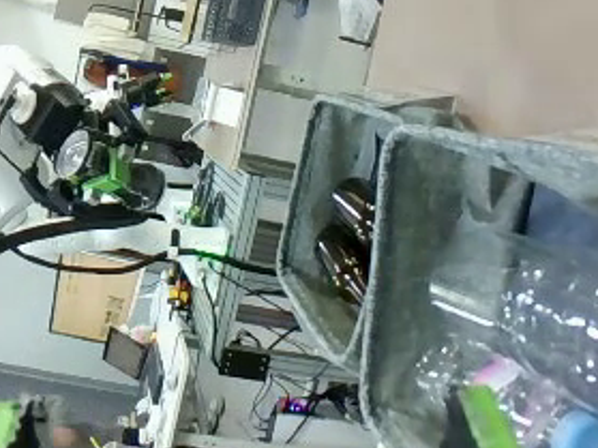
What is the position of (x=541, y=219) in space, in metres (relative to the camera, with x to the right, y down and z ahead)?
(0.173, -0.002, 0.534)

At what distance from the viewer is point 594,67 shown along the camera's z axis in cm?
50.4

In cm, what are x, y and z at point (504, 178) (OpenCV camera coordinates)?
(15.3, -3.2, 55.7)

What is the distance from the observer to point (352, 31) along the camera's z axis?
114.02 inches

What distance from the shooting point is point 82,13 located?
16.827 feet

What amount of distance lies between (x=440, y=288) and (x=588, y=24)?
8.76 inches

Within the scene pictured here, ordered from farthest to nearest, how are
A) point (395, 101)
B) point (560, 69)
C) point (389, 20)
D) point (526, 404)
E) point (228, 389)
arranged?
point (228, 389)
point (389, 20)
point (395, 101)
point (560, 69)
point (526, 404)

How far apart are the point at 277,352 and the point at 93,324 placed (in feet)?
4.412

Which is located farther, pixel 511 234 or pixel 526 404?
pixel 511 234

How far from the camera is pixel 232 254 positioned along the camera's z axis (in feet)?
7.656

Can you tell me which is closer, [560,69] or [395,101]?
[560,69]

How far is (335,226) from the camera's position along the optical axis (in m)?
0.863

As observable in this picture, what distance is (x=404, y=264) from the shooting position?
56.1cm

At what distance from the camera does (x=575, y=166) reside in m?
0.339

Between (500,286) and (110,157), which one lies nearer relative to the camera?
(500,286)

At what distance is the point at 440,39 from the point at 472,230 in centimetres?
28.0

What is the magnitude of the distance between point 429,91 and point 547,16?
0.213m

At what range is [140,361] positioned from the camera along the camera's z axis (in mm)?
3178

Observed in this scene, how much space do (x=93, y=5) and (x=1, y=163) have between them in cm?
469.5

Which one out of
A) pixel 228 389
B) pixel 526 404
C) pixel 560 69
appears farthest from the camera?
pixel 228 389

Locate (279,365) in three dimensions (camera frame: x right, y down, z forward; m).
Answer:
(-0.060, 0.467, 2.517)

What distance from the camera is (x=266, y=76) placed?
215.2 centimetres

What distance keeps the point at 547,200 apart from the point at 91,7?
510.0 centimetres
